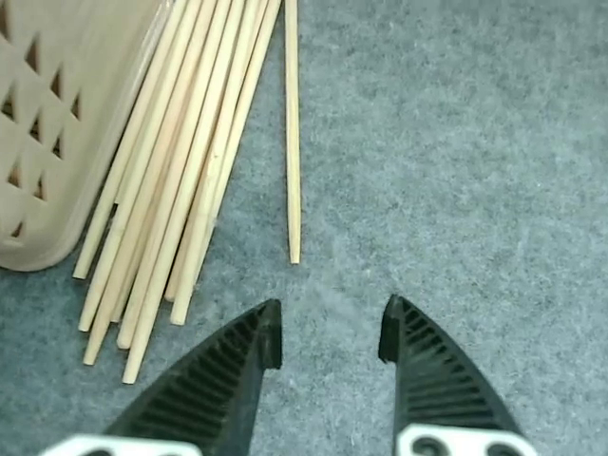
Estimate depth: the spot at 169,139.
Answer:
Maybe 18.6 centimeters.
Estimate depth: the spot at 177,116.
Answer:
Maybe 18.8 centimeters.
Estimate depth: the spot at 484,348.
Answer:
Maybe 18.5 centimeters.
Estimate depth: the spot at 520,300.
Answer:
Maybe 19.1 centimeters.
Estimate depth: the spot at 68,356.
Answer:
Maybe 16.8 centimeters.
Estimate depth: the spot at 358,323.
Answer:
Maybe 18.2 centimeters.
